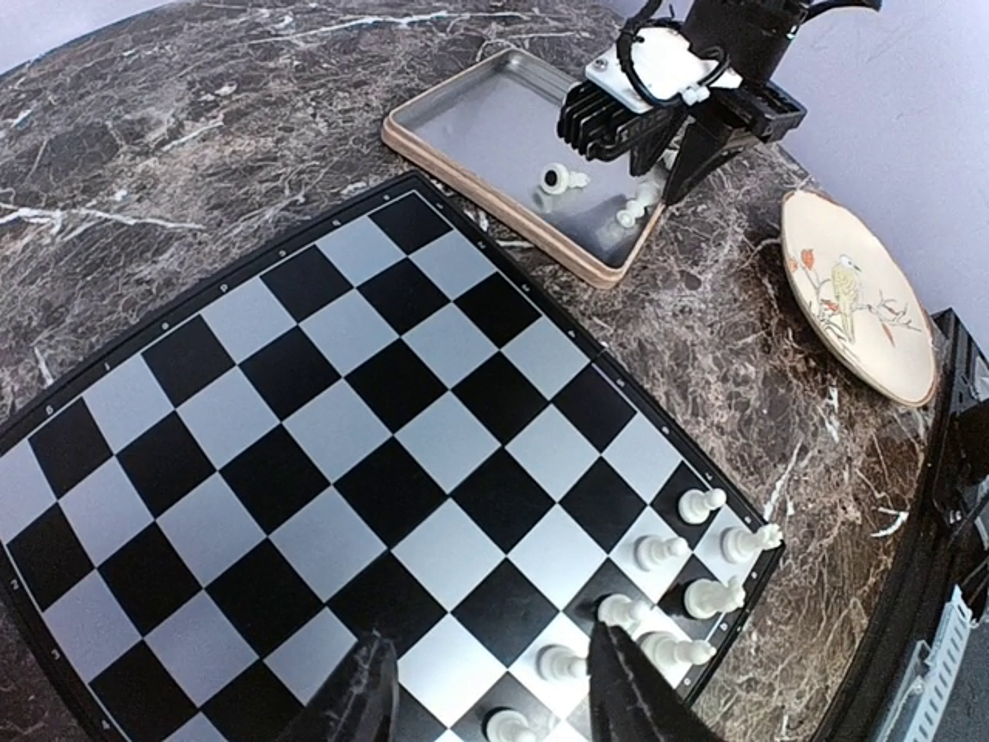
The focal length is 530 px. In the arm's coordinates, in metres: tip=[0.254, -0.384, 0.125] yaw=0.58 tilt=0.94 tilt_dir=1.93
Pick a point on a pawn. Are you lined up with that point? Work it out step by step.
Pawn: at (696, 506)
Spot straight below the gripper: (416, 644)
Offset right in the picture ≈ 0.122 m
Offset up in the picture ≈ 0.054 m
Picture right, in the arm's axes = (cos(yaw), sin(yaw)) = (cos(0.58), sin(0.58)) = (0.836, 0.548)
Picture up, in the arm's axes = (-sin(yaw), cos(yaw)) = (-0.548, 0.836)
Move = offset right × picture right + offset up × picture up = 0.122 × (0.836, 0.548) + 0.054 × (-0.548, 0.836) = (0.072, 0.112) m
Goal = tip + move = (0.254, -0.384) + (0.072, 0.112) = (0.326, -0.272) m
Distance to move = √(0.072² + 0.112²) = 0.133 m
Lined up (within 0.02 m)? 0.133 ≥ 0.02, so no
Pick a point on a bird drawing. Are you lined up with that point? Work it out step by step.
Bird drawing: at (846, 271)
Spot straight below the gripper: (416, 644)
Offset right in the picture ≈ 0.343 m
Offset up in the picture ≈ 0.252 m
Picture right, in the arm's axes = (cos(yaw), sin(yaw)) = (cos(0.58), sin(0.58)) = (0.836, 0.548)
Picture up, in the arm's axes = (-sin(yaw), cos(yaw)) = (-0.548, 0.836)
Move = offset right × picture right + offset up × picture up = 0.343 × (0.836, 0.548) + 0.252 × (-0.548, 0.836) = (0.149, 0.399) m
Goal = tip + move = (0.254, -0.384) + (0.149, 0.399) = (0.403, 0.015) m
Distance to move = √(0.149² + 0.399²) = 0.426 m
Lined up (within 0.02 m)? 0.426 ≥ 0.02, so no
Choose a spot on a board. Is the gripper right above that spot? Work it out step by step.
Board: at (365, 433)
Spot straight below the gripper: (416, 644)
Offset right in the picture ≈ -0.023 m
Offset up in the picture ≈ 0.080 m
Picture right, in the arm's axes = (cos(yaw), sin(yaw)) = (cos(0.58), sin(0.58)) = (0.836, 0.548)
Picture up, in the arm's axes = (-sin(yaw), cos(yaw)) = (-0.548, 0.836)
Move = offset right × picture right + offset up × picture up = -0.023 × (0.836, 0.548) + 0.080 × (-0.548, 0.836) = (-0.063, 0.054) m
Goal = tip + move = (0.254, -0.384) + (-0.063, 0.054) = (0.191, -0.330) m
Distance to move = √((-0.063)² + 0.054²) = 0.083 m
Lined up (within 0.02 m)? 0.083 ≥ 0.02, so no
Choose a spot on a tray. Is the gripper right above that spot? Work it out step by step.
Tray: at (479, 130)
Spot straight below the gripper: (416, 644)
Offset right in the picture ≈ 0.027 m
Offset up in the picture ≈ 0.300 m
Picture right, in the arm's axes = (cos(yaw), sin(yaw)) = (cos(0.58), sin(0.58)) = (0.836, 0.548)
Picture up, in the arm's axes = (-sin(yaw), cos(yaw)) = (-0.548, 0.836)
Move = offset right × picture right + offset up × picture up = 0.027 × (0.836, 0.548) + 0.300 × (-0.548, 0.836) = (-0.142, 0.266) m
Goal = tip + move = (0.254, -0.384) + (-0.142, 0.266) = (0.112, -0.118) m
Distance to move = √((-0.142)² + 0.266²) = 0.302 m
Lined up (within 0.02 m)? 0.302 ≥ 0.02, so no
